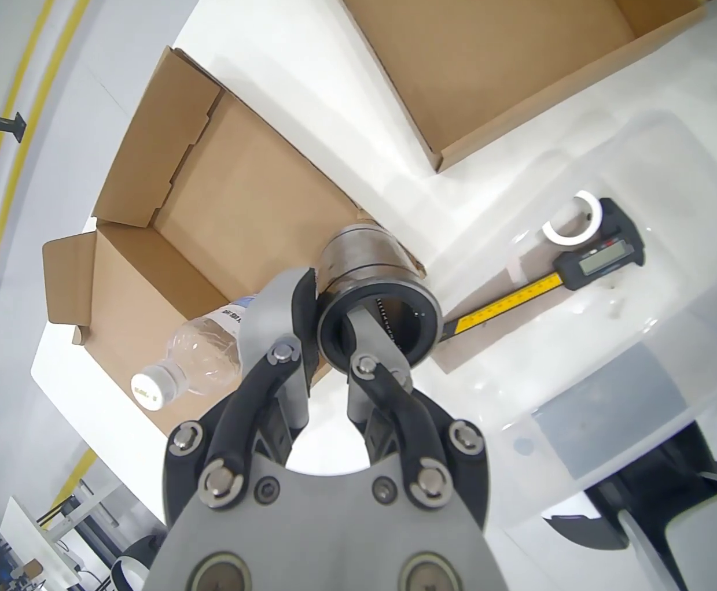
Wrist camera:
What is the distance between the camera and the plastic bottle at 198,357 in metres?
Answer: roughly 0.202 m
Which of these is closer to the viewer: point 419,376 or the caliper at 599,254?
Answer: the caliper at 599,254
What distance separates point 219,70 from the camera in metres?
Answer: roughly 0.290 m
Which is farther from the spot the photo was taken from, point 74,499 or point 498,147?
Answer: point 74,499
Need depth of point 312,206 from the camera. Answer in metres.
Answer: roughly 0.307 m
